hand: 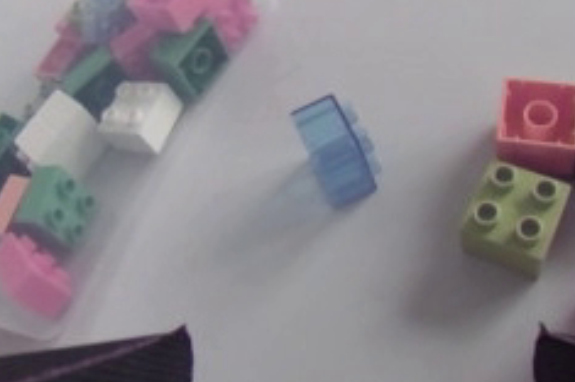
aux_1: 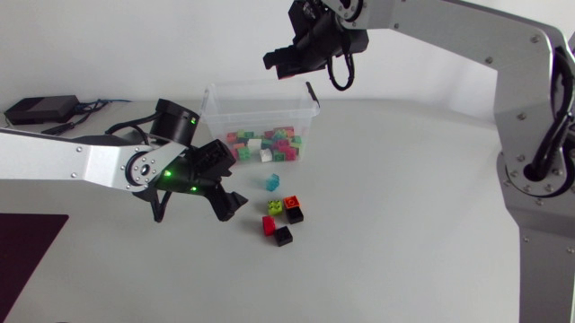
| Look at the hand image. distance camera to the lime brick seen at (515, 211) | 19.0 centimetres |
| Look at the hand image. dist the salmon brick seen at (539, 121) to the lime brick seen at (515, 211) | 4.4 centimetres |
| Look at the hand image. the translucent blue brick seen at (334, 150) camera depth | 20.8 centimetres |
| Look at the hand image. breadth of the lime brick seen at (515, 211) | 3.1 centimetres |
